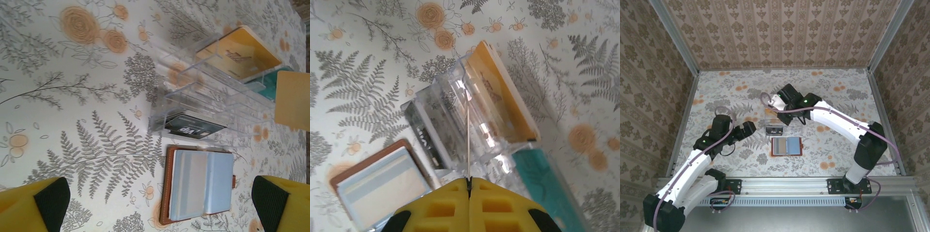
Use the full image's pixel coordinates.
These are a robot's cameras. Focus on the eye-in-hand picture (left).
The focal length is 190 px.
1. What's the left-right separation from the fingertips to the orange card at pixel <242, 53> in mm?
Right 88 millimeters.
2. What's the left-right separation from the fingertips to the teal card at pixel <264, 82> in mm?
Right 144 millimeters.
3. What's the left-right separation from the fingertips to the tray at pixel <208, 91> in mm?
Right 86 millimeters.
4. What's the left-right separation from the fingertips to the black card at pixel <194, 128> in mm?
Right 47 millimeters.
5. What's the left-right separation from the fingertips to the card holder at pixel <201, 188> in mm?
Right 65 millimeters.
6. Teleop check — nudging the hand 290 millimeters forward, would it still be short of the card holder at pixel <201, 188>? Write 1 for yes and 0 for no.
0
